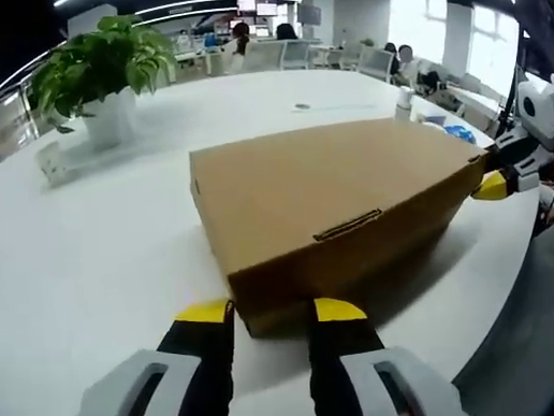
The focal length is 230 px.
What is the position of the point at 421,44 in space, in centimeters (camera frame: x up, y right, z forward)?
(357.5, 330.7, 329.6)

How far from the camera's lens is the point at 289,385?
136 mm

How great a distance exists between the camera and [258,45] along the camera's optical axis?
1633mm

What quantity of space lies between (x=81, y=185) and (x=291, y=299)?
0.437 meters

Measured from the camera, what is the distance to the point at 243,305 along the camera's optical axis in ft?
0.339

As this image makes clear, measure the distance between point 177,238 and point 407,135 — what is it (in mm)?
273

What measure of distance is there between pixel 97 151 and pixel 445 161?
25.17 inches

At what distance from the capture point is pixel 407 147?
176mm

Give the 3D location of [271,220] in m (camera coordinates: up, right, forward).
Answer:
(-0.006, -0.003, 0.108)

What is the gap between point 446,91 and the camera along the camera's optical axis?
301.4cm

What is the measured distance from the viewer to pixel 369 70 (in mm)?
2458

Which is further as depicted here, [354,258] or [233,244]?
[354,258]

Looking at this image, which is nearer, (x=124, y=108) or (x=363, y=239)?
(x=363, y=239)

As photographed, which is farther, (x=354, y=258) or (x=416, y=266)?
(x=416, y=266)

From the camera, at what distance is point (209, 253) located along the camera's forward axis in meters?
0.226

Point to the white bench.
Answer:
[73,264]

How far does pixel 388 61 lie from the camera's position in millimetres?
2238

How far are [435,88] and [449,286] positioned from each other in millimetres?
4820
